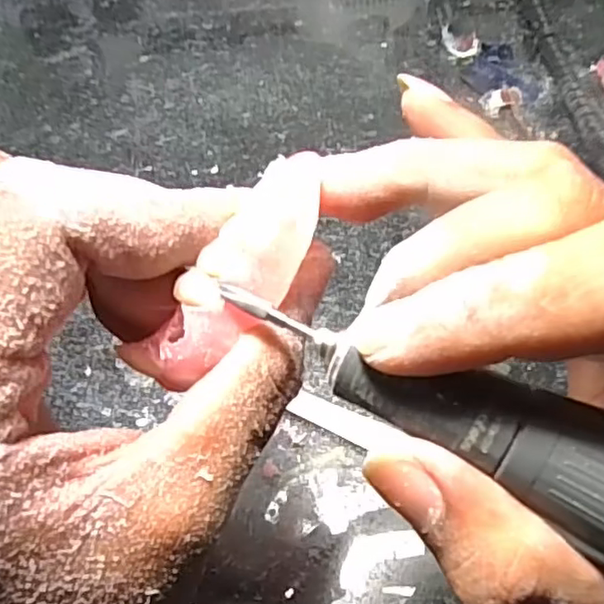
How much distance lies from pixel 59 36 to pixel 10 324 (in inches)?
14.15

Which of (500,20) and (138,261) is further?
(500,20)

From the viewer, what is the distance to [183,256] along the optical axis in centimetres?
12.6

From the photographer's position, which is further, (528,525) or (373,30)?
(373,30)

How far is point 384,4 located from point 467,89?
3.73 inches

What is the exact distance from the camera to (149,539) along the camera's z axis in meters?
0.121

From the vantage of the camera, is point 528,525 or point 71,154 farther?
point 71,154

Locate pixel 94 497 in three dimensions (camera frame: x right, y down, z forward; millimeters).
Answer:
(-39, 37, 119)

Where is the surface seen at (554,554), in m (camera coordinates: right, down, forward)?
(0.043, 0.043, 0.098)

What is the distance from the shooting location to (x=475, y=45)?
1.240 ft

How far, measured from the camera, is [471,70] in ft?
1.211

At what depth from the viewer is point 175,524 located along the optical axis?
12.2 cm

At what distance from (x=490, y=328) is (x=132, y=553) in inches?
3.19

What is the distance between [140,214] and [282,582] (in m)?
0.152

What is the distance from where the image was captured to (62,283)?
0.363 feet

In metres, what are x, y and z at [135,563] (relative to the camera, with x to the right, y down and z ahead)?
(-0.032, 0.051, 0.121)

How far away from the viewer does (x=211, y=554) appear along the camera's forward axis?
0.737 feet

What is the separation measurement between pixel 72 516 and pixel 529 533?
8.2cm

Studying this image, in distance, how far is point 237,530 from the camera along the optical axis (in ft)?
0.750

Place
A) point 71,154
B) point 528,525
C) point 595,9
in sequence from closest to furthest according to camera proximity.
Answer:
point 528,525 < point 71,154 < point 595,9

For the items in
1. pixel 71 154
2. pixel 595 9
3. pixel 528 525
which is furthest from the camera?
pixel 595 9

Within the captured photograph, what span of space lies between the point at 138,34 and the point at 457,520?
384 millimetres

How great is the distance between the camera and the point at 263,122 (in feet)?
1.188
